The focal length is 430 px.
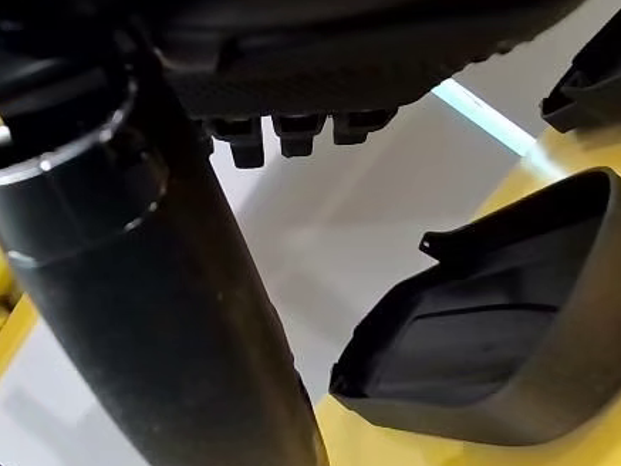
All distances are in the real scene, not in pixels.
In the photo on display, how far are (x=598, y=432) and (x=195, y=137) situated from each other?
0.653ft

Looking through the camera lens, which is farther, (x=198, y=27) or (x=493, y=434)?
(x=493, y=434)

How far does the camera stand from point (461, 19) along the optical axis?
0.178 ft

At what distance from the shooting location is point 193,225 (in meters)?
0.056

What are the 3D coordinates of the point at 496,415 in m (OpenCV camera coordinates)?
(0.083, 0.082, 0.198)

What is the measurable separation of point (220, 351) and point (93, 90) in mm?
38

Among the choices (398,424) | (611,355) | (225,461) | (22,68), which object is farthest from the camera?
(398,424)

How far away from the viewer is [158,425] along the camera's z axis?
62 millimetres

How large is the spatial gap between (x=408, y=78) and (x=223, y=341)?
45 millimetres

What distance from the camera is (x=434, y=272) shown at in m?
0.434

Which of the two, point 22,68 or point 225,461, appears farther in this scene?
point 225,461

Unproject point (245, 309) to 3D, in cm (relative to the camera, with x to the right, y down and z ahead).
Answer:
(-1.0, 1.1, 6.2)

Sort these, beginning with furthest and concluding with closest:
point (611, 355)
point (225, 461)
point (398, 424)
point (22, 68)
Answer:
point (398, 424) → point (611, 355) → point (225, 461) → point (22, 68)

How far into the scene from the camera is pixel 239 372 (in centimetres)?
6.2

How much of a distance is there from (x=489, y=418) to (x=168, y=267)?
0.197m

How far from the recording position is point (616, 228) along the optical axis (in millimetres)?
191

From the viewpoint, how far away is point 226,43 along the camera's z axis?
0.052m

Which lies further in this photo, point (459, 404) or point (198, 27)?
point (459, 404)

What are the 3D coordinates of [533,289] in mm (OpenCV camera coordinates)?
(142, 37, 294)

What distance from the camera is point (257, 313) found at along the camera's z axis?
2.55 inches

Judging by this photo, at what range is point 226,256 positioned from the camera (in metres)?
0.060
